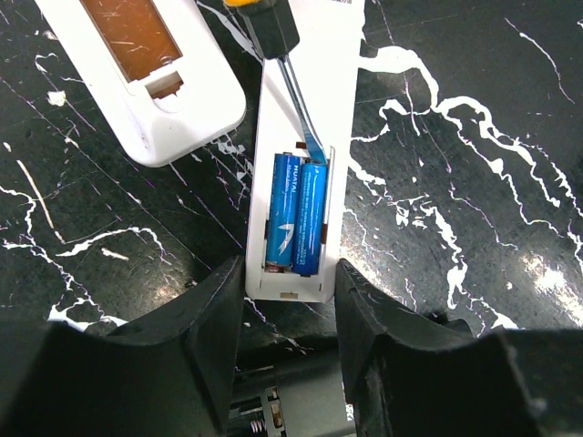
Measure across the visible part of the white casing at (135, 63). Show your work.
True size ≈ 4.7 cm
Edges: (90, 91), (205, 21)
Apparent size = √((205 − 90)² + (91 − 21)²) = 135 px
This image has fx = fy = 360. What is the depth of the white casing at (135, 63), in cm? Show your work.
Depth = focal length × true size / apparent size = 360 × 4.7 / 135 = 12.5 cm
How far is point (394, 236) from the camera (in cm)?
16.3
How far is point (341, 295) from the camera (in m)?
0.101
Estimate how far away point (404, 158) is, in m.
0.161
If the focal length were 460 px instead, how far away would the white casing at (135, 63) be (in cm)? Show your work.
Depth = focal length × true size / apparent size = 460 × 4.7 / 135 = 16.0 cm
